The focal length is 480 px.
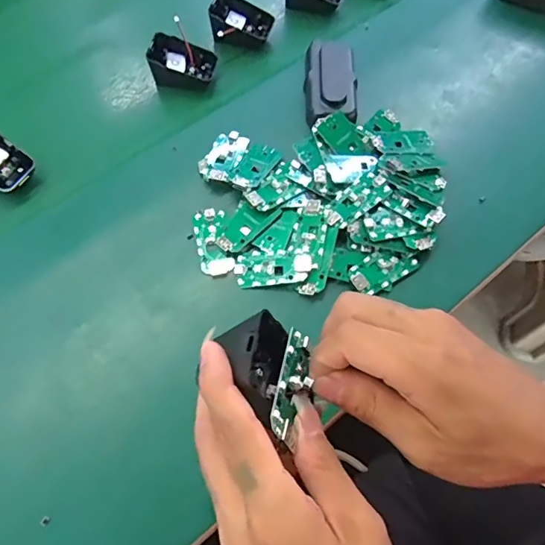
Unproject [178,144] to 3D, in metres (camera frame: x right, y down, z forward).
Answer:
(-0.094, -0.128, 0.476)

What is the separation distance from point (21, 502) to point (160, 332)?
15.1cm

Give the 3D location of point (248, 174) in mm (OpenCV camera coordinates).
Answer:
(-22, -90, 443)

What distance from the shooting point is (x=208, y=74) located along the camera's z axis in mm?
508

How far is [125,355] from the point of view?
39.5 cm

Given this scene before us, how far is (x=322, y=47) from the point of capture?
0.494 m

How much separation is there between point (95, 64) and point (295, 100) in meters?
0.323

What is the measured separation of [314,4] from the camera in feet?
1.805

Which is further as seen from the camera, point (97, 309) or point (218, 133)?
point (218, 133)

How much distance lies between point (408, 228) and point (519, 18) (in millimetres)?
357

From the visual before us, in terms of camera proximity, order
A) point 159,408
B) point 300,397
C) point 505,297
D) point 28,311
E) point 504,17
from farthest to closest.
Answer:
point 505,297 > point 504,17 > point 28,311 > point 159,408 > point 300,397

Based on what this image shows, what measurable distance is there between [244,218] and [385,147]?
156 millimetres

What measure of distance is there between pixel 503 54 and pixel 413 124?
0.525 ft

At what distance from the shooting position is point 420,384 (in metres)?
0.219

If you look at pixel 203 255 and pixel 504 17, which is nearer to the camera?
pixel 203 255

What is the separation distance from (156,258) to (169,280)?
2.5 cm

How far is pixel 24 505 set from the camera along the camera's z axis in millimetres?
353

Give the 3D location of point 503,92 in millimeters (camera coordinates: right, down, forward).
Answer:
(248, -194, 513)

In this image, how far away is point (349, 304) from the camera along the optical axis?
0.251 metres

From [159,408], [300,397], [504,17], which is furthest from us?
[504,17]

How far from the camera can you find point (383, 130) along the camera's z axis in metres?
0.485

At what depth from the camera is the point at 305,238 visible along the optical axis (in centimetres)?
42.5
